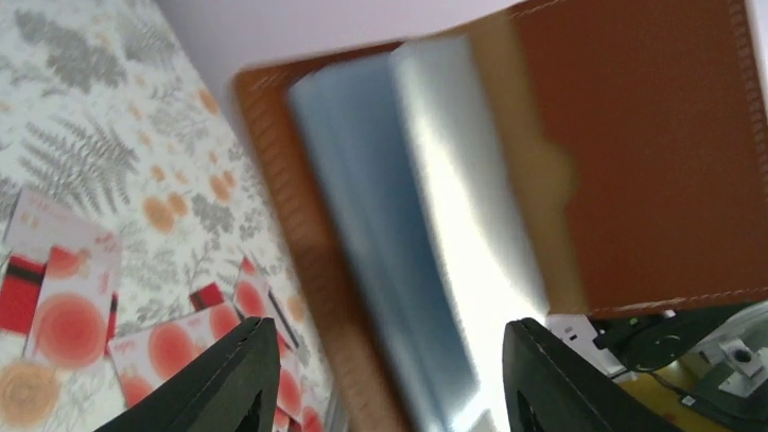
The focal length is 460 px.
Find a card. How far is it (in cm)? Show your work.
Location: (71, 318)
Edges: (60, 367), (88, 256)
Span in the image = √((88 − 60)² + (367 − 256)²) = 114 px
True span ≈ 8.4 cm
Distance = focal length × true span ÷ span in the image = 460 × 8.4 ÷ 114 = 33.9 cm
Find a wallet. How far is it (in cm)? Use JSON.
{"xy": [617, 69], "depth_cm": 12.3}
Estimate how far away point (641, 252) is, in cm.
13.4
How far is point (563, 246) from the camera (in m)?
0.14
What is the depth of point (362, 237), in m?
0.12
